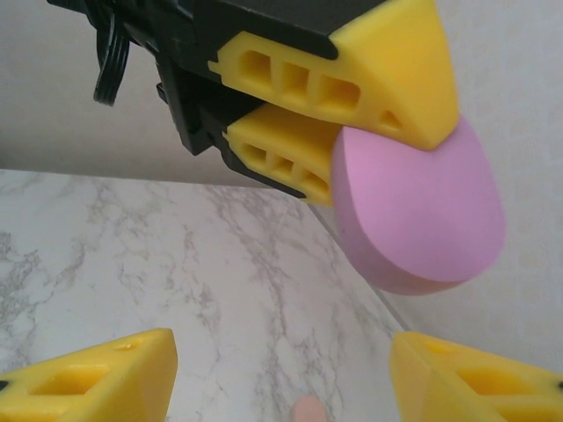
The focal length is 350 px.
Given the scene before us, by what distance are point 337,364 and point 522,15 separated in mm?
575

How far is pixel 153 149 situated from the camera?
2.408 feet

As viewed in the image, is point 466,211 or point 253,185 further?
point 253,185

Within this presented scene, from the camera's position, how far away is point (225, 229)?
667mm

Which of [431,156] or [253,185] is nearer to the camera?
[431,156]

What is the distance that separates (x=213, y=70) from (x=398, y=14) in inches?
2.06

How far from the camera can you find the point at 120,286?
47.7 centimetres

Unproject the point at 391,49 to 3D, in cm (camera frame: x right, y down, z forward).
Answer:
(2.5, -3.7, 7.7)

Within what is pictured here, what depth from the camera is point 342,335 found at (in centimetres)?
55.6

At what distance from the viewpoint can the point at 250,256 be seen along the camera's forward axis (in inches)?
24.86

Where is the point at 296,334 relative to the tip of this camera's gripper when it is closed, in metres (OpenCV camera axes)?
(0.023, 0.147, 0.430)

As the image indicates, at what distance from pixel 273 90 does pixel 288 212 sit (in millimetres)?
713

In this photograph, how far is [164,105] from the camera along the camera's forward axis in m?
0.683

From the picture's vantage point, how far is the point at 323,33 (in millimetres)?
76

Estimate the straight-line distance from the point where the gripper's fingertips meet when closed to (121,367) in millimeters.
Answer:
41

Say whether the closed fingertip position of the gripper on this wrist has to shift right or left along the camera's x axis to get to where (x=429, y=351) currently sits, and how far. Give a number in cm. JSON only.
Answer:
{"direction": "right", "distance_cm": 3.3}

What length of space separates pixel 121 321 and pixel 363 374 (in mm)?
345

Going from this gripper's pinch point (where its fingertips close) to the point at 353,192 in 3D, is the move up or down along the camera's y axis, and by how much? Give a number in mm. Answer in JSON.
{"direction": "up", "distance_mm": 41}

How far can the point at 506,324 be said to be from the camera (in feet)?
1.679

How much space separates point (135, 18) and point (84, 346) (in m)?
0.398

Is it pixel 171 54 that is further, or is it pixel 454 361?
pixel 171 54

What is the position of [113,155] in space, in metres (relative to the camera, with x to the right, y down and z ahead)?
(-0.342, -0.120, 0.705)

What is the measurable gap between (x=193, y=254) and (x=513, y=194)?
1.645ft

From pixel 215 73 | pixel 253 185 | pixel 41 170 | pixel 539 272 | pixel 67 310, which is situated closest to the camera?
pixel 215 73

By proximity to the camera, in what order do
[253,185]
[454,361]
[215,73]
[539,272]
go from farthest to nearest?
[253,185] → [539,272] → [215,73] → [454,361]

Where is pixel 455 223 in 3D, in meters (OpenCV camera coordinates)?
(0.042, 0.002, 0.083)

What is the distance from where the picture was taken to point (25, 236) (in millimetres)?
484
